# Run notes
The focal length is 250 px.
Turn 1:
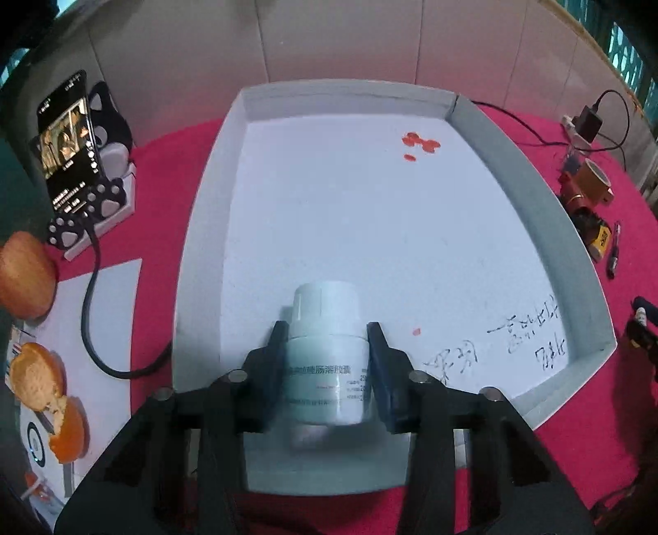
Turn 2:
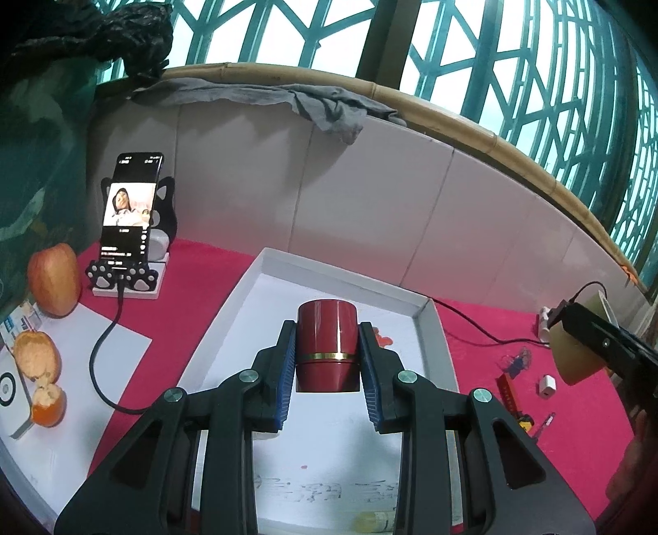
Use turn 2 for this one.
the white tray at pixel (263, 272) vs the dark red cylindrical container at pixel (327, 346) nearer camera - the dark red cylindrical container
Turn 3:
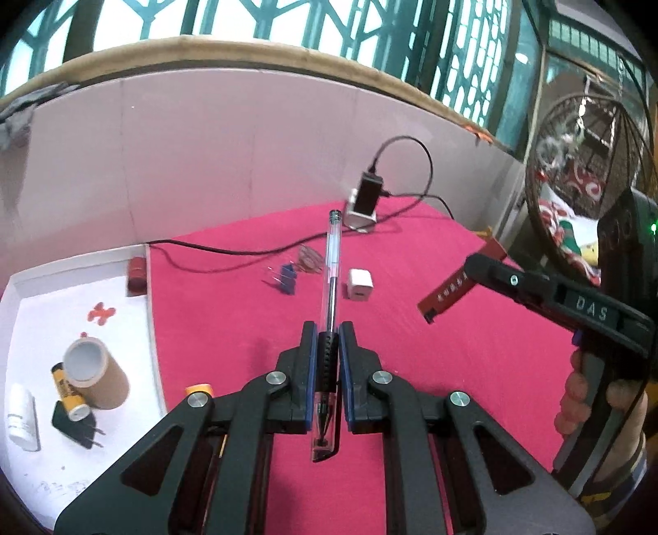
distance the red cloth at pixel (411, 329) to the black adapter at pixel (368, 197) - 9 inches
